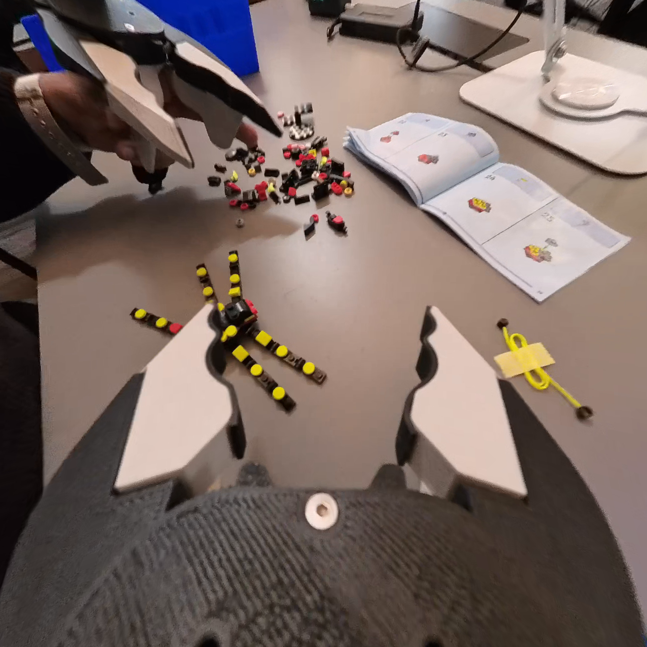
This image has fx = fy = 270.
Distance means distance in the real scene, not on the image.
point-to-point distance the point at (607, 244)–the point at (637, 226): 3.5 cm.
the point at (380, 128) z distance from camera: 32.2 cm.
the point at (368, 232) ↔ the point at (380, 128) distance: 16.5 cm.
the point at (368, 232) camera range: 25.2 cm.
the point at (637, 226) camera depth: 22.4 cm.
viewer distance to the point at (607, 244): 21.8 cm.
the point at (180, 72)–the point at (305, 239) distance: 16.1 cm.
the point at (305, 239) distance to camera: 25.6 cm.
